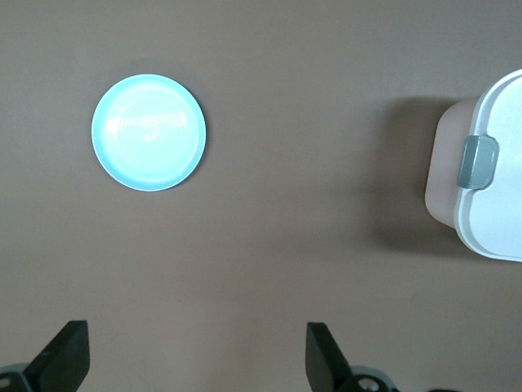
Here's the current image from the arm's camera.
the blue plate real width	187 mm
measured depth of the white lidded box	449 mm
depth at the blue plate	607 mm
